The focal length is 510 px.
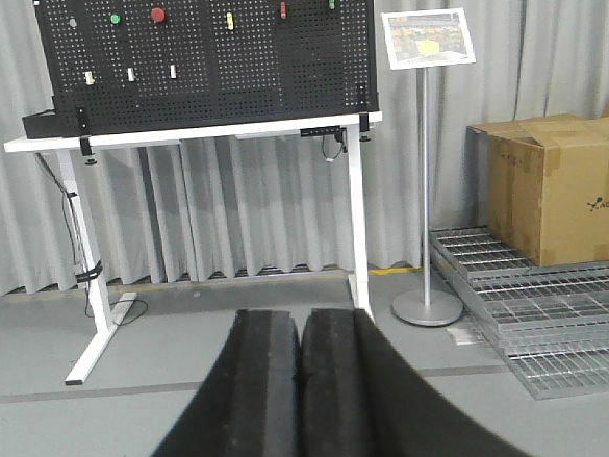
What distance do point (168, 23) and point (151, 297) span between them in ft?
4.446

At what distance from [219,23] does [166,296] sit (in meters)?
1.371

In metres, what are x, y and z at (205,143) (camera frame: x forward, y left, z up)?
(2.281, 0.441, 0.381)

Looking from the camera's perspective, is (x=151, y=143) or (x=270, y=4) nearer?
(x=270, y=4)

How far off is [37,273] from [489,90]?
2.322m

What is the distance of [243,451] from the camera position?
2.86 inches

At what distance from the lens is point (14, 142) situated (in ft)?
5.269

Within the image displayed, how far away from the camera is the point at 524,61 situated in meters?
2.323

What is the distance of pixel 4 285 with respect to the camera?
2537 millimetres

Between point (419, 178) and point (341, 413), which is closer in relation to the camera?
point (341, 413)

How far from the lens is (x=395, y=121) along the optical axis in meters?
2.299

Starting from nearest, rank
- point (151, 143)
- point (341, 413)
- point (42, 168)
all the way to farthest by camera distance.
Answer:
1. point (341, 413)
2. point (151, 143)
3. point (42, 168)

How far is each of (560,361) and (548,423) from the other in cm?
30.0

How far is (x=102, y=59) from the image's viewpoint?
5.017 ft

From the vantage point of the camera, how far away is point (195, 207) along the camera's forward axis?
2375mm

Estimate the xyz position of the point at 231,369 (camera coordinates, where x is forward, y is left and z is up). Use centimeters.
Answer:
(9.5, 1.3, -2.5)

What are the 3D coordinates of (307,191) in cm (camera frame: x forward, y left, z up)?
(237.9, -1.4, 17.4)

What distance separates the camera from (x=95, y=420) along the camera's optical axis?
1629 mm

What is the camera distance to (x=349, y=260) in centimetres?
247.1

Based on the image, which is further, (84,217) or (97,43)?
(84,217)

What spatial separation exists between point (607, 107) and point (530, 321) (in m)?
1.082

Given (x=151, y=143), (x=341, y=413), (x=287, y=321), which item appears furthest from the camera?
(x=151, y=143)

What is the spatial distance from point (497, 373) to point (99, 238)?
5.997 ft
